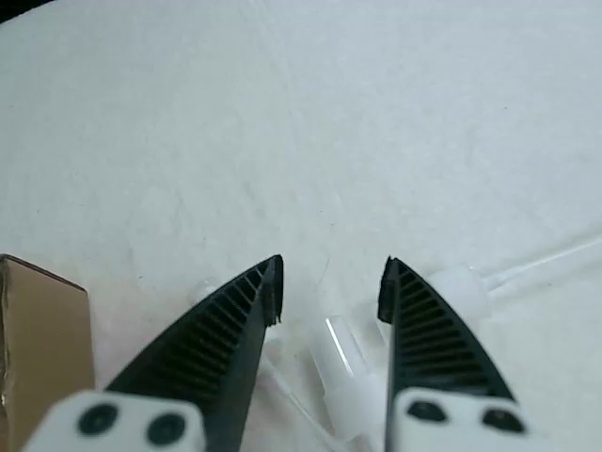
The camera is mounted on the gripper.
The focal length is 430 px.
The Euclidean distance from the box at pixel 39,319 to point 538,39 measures 28.8 centimetres.
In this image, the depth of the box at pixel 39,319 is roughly 16.6 centimetres.
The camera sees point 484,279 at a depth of 18.8 centimetres.
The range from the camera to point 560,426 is 15.9 centimetres.
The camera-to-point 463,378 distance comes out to 9.4 centimetres.
